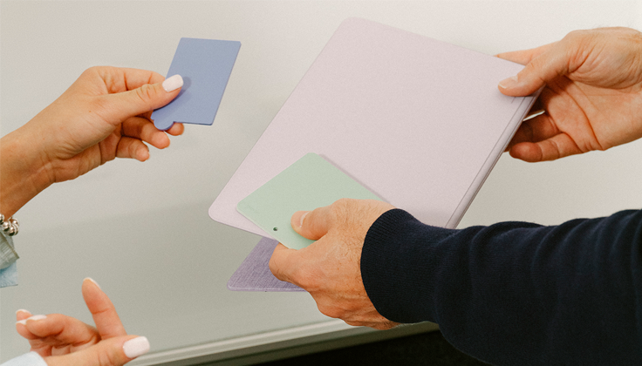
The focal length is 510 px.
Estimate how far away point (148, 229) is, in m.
0.594
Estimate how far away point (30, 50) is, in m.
0.613
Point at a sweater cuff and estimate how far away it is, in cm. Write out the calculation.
Pixel: (399, 267)
Opposite edges: (396, 209), (403, 321)
Span in pixels = sqrt((403 - 396)^2 + (321 - 209)^2) = 112 px
True span: about 8.3 cm
Depth = focal length * true span / span in pixels = 510 * 8.3 / 112 = 37.8 cm
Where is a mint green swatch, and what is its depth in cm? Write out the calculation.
Pixel: (299, 196)
Opposite edges: (247, 217), (346, 175)
Span in pixels = sqrt((346 - 247)^2 + (217 - 175)^2) = 108 px
True span: about 8.9 cm
Depth = focal length * true span / span in pixels = 510 * 8.9 / 108 = 42.0 cm
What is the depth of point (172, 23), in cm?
63.4
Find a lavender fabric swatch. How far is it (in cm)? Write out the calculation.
Pixel: (259, 272)
Opposite edges: (235, 272), (304, 290)
Span in pixels = sqrt((304 - 235)^2 + (290 - 272)^2) = 71 px
True span: about 6.7 cm
Depth = focal length * true span / span in pixels = 510 * 6.7 / 71 = 48.1 cm
